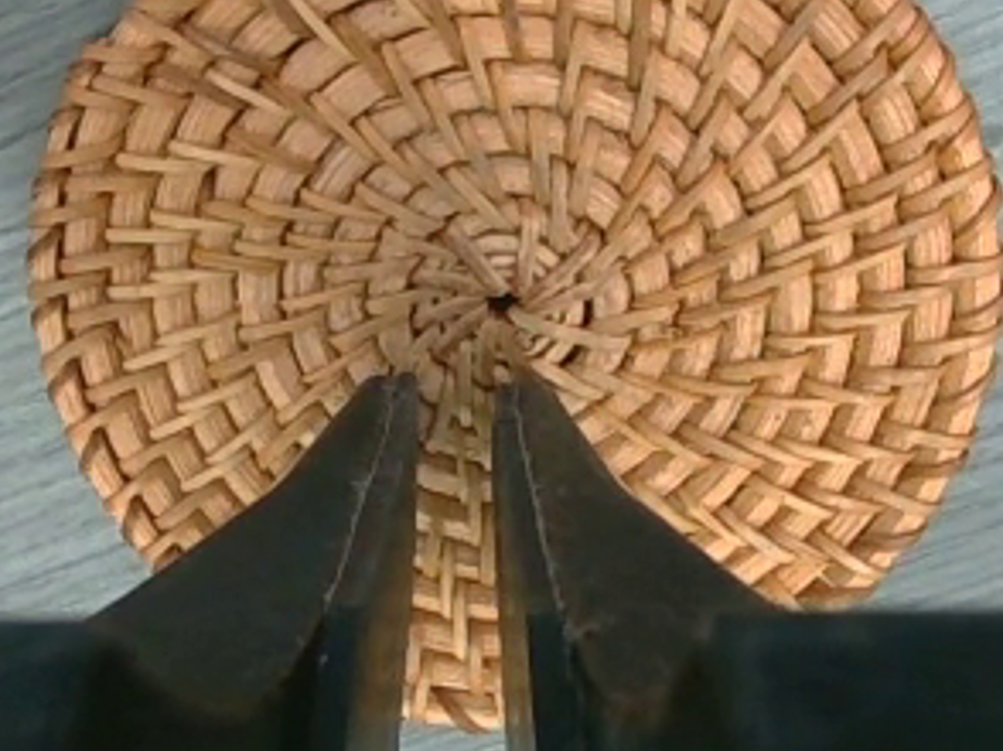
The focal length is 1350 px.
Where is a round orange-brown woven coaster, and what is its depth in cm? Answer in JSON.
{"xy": [547, 90], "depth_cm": 14.0}
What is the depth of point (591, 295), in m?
0.15
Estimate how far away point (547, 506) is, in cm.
10.2
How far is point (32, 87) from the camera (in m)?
0.15
